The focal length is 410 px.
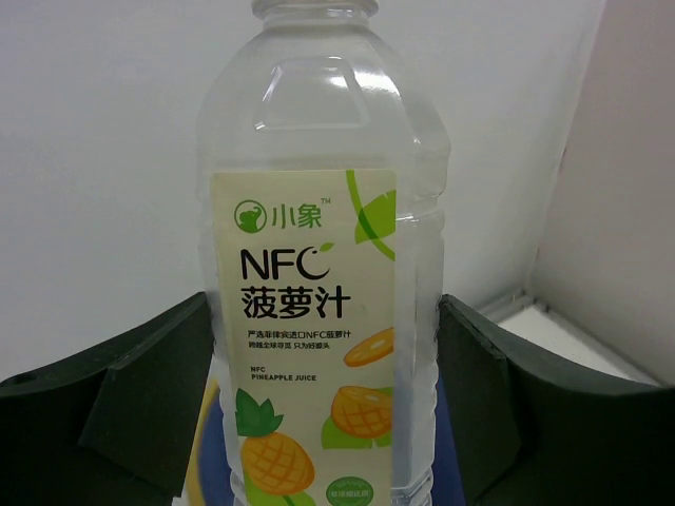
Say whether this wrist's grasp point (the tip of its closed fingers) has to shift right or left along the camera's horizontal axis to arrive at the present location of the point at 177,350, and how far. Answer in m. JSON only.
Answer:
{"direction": "left", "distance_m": 0.038}

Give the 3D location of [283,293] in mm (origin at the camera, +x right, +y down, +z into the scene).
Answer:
(-16, 11, 116)

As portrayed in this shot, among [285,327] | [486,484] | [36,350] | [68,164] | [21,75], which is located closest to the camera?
[486,484]

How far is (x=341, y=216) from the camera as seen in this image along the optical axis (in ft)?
0.361

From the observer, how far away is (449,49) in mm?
503

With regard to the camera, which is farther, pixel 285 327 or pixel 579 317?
pixel 579 317

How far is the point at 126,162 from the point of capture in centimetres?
38.0

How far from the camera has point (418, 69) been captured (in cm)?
49.3

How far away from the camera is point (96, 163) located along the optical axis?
36.8 cm

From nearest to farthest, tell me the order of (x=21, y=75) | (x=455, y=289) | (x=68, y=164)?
(x=21, y=75)
(x=68, y=164)
(x=455, y=289)

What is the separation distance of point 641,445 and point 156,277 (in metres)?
0.468

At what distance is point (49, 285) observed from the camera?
398 millimetres

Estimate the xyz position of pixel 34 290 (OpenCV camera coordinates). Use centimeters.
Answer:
(-29.6, 3.6, 39.3)

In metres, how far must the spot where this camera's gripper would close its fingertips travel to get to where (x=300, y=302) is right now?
0.034

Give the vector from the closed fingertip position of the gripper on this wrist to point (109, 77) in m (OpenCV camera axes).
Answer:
(-0.187, -0.165, 0.192)

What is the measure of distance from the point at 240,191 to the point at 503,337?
2.99 inches

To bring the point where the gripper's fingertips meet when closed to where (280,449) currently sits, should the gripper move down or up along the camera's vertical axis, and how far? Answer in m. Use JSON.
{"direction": "down", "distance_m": 0.043}

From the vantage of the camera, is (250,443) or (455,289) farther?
(455,289)

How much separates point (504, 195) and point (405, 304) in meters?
0.647

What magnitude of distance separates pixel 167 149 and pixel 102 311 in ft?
0.625

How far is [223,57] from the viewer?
37.8 centimetres

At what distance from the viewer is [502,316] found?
0.815m

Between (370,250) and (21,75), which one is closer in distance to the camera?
(370,250)

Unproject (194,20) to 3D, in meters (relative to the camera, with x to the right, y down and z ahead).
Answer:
(-0.126, -0.200, 0.352)

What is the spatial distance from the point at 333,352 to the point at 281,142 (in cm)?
6.2

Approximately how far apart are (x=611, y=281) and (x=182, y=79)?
0.769 m

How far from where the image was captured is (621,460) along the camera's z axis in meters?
0.055
